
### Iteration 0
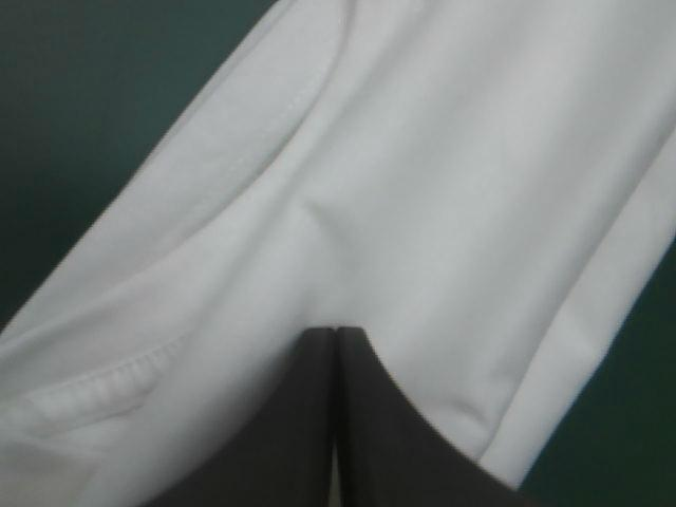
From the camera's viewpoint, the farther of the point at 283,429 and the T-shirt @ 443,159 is the T-shirt @ 443,159.
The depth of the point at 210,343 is 5 inches.

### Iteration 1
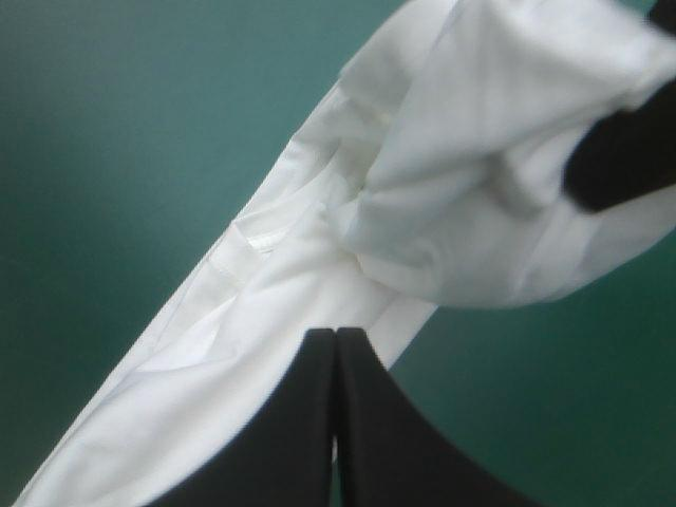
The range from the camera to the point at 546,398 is 13 inches.

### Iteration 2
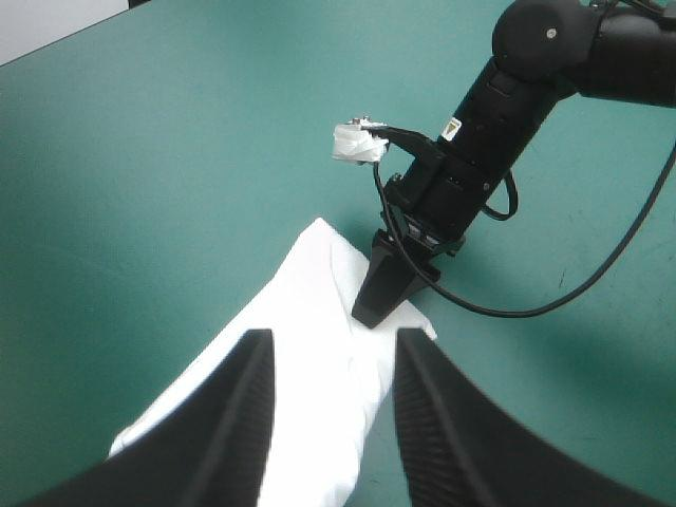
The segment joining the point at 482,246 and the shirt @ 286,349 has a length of 8 inches.
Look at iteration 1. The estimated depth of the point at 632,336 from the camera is 14 inches.
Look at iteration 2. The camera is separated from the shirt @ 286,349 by 17 inches.
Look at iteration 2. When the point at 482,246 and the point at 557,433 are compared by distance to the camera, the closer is the point at 557,433.
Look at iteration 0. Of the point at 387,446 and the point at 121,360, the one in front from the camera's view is the point at 387,446.
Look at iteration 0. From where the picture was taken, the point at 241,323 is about 5 inches away.
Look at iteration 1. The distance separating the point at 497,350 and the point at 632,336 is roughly 4 inches.
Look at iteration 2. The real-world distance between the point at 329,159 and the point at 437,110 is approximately 5 inches.
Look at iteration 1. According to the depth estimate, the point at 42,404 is 11 inches from the camera.
